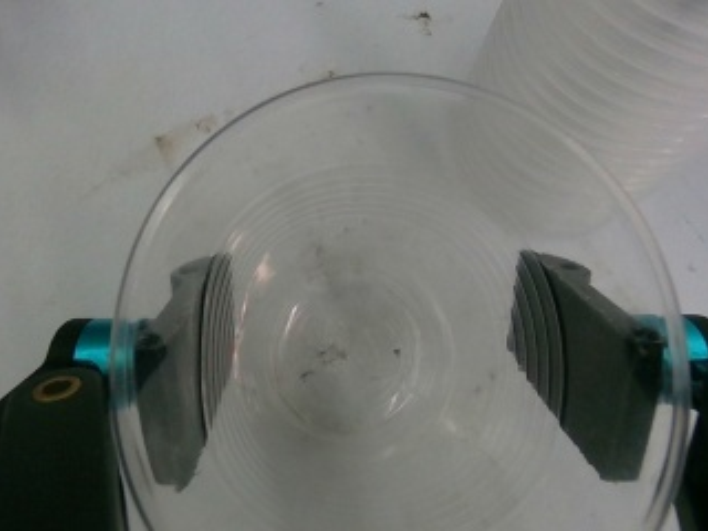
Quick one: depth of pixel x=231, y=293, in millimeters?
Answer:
150mm.
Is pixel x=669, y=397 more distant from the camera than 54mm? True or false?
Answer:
True.
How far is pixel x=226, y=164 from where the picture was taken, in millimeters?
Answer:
168mm.
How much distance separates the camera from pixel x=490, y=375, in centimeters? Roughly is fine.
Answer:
14cm.
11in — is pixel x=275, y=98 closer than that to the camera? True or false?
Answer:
True.
